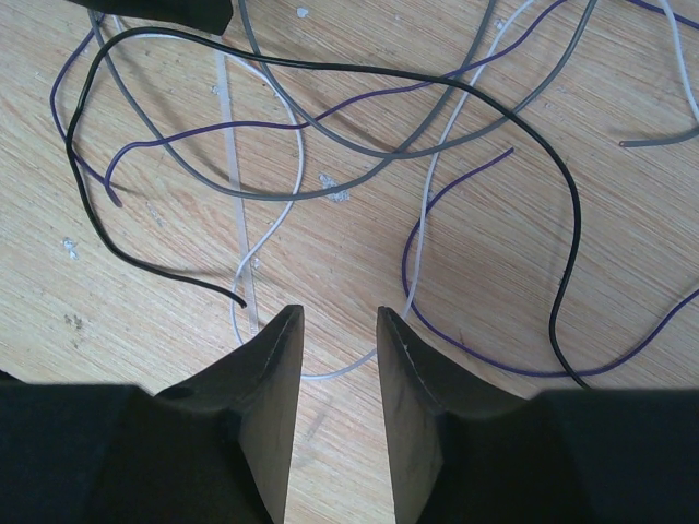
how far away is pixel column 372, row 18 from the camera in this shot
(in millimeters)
Approximately 200 mm.

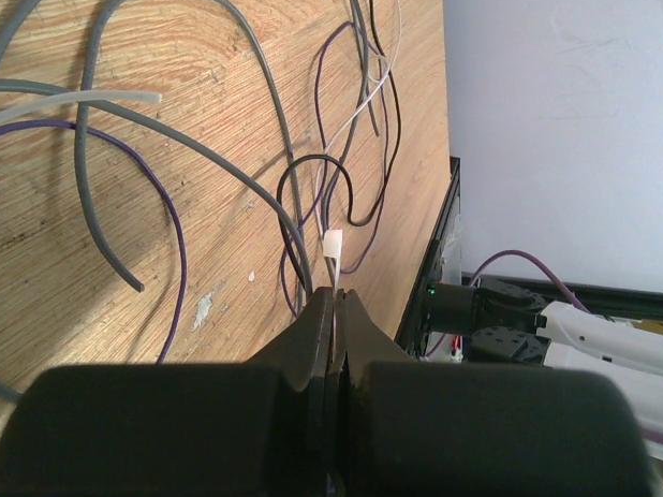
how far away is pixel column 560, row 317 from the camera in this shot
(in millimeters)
Approximately 431 mm.

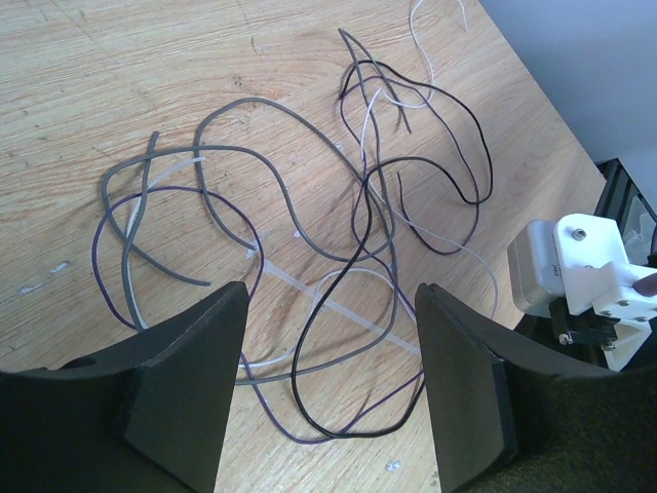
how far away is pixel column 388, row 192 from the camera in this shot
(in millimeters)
Approximately 345 mm.

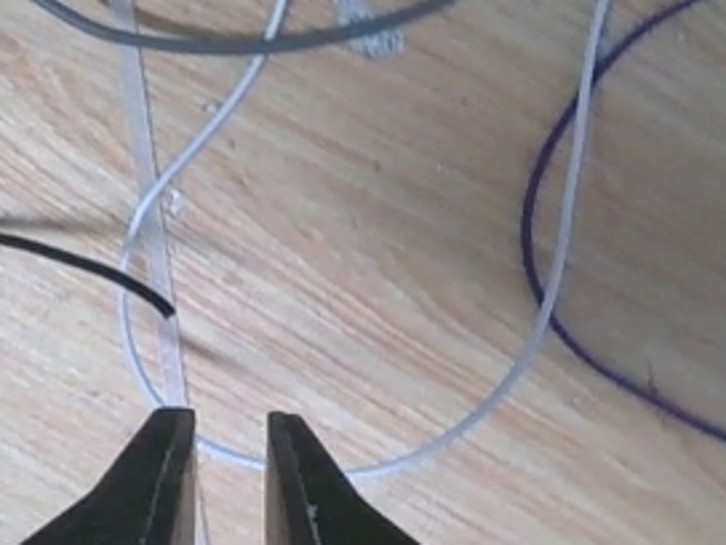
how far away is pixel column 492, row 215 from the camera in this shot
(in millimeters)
Approximately 219 mm.

